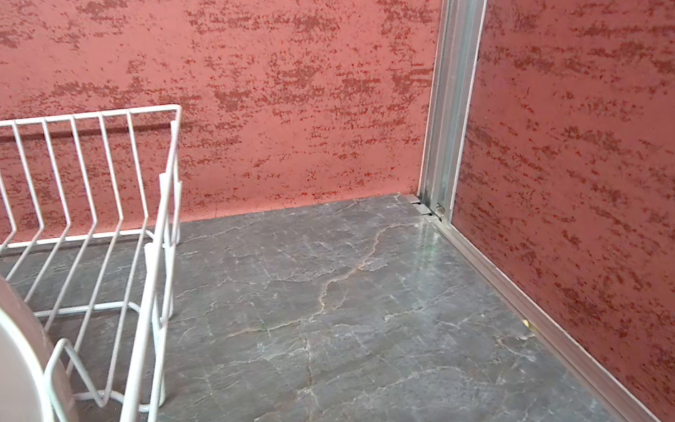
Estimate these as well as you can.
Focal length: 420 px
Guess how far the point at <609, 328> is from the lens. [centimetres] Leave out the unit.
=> 35.8
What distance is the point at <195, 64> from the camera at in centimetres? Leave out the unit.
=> 42.5
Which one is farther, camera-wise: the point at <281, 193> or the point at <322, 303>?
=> point at <281, 193>
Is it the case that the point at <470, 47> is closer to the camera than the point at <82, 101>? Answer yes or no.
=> No.
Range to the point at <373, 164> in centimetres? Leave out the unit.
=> 54.0
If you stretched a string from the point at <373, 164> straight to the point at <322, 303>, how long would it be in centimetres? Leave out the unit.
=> 23.8
